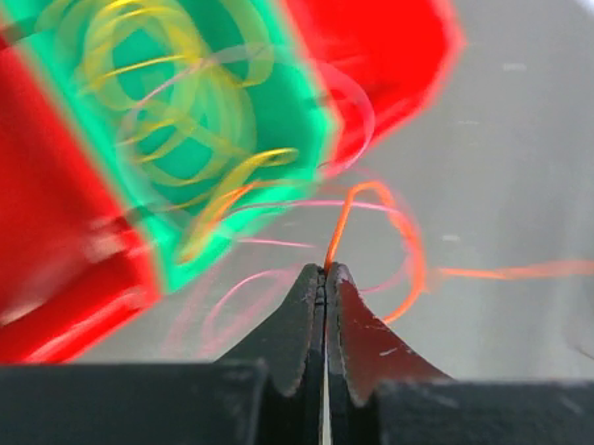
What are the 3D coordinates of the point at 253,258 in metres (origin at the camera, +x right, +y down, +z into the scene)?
(-0.030, 0.025, 0.360)

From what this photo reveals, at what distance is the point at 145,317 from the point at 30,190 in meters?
0.101

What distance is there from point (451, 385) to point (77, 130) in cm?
22.3

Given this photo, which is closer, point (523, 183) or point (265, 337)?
point (265, 337)

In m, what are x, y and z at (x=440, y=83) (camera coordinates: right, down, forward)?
(0.126, -0.122, 0.442)

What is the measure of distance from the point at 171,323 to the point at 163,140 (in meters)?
0.116

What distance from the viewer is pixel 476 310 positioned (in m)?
0.484

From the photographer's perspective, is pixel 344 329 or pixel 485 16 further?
pixel 485 16

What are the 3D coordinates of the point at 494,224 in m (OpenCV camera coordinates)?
(0.192, 0.002, 0.491)

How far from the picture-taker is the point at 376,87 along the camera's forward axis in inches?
15.77

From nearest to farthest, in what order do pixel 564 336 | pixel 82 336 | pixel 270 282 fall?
pixel 82 336, pixel 270 282, pixel 564 336

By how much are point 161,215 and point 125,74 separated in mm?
107

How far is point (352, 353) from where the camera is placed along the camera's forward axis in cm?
8.4

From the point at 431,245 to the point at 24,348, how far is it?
0.319 m

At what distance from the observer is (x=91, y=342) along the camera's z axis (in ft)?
0.892

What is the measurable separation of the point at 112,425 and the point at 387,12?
372 millimetres

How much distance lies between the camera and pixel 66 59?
0.725ft

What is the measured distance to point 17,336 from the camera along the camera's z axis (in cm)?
26.6

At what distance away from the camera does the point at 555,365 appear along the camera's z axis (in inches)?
22.04

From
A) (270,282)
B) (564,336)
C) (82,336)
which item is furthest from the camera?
(564,336)

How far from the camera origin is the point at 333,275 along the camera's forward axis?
13.3 centimetres

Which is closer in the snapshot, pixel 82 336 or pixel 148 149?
pixel 82 336

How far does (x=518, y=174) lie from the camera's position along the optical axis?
505 mm
